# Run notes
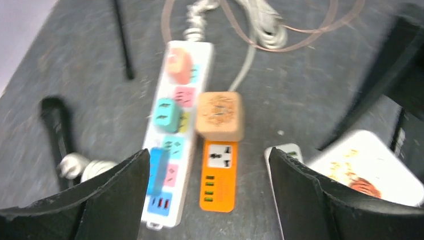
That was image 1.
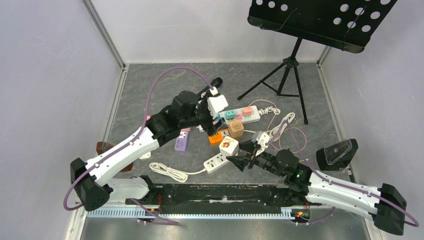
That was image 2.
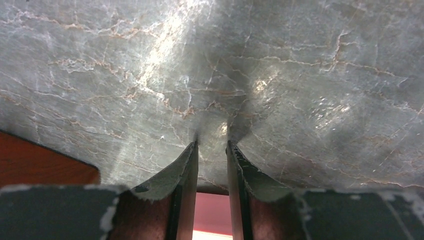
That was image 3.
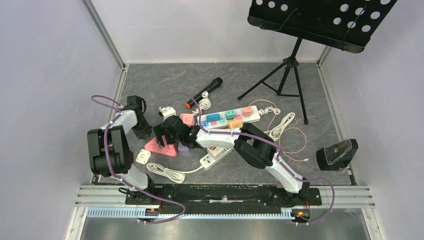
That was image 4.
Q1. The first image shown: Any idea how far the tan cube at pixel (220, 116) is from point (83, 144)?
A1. 279 millimetres

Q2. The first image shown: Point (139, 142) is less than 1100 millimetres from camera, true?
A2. Yes

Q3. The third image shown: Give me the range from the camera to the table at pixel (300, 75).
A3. 123 millimetres

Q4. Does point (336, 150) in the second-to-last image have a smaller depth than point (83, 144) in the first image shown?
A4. Yes

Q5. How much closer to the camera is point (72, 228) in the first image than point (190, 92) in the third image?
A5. 66 millimetres

